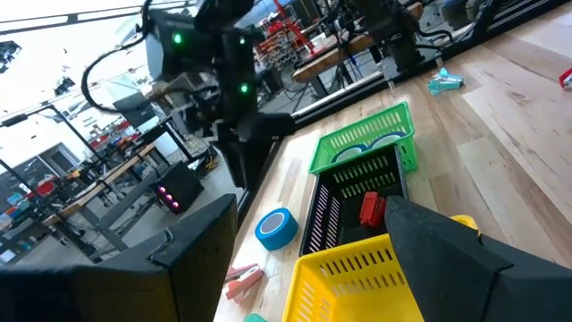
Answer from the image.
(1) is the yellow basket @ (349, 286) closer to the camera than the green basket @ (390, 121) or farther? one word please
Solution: closer
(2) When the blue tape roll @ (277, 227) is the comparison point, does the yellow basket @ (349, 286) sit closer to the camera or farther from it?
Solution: closer
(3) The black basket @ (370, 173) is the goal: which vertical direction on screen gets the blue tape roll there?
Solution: up
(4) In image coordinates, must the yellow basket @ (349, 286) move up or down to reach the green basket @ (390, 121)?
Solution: up
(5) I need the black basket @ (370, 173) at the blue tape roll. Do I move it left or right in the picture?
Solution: left
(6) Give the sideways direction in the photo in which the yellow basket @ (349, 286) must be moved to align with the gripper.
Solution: left
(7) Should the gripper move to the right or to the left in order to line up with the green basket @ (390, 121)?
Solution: right
